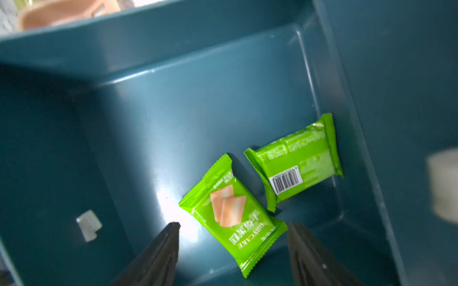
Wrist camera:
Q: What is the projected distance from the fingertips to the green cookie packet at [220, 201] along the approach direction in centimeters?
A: 3.6 centimeters
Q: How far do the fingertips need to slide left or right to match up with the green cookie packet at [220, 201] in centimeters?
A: left 0.9 centimeters
